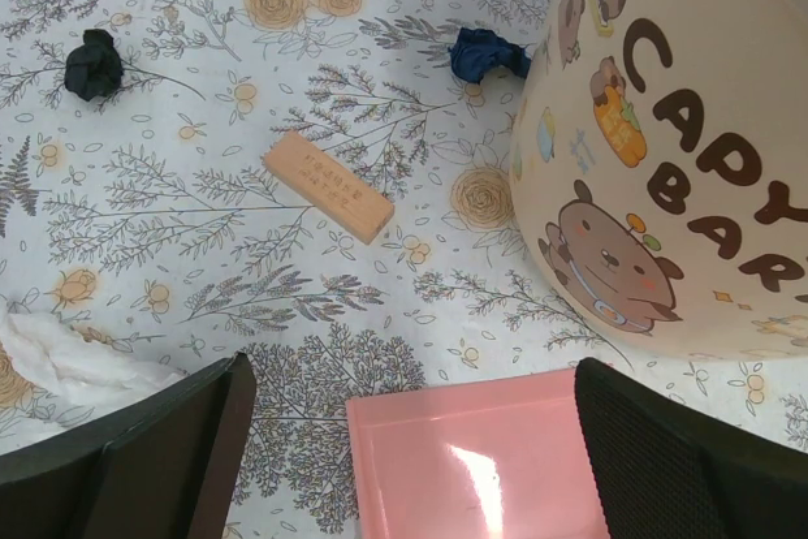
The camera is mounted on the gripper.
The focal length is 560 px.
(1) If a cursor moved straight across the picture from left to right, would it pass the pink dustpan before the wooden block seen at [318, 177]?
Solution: no
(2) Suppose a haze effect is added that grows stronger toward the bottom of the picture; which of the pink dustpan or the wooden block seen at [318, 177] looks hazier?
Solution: the pink dustpan
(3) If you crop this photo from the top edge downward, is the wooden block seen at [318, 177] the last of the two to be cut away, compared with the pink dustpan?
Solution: no
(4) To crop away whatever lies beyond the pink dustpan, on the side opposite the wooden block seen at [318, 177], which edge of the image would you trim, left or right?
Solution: right
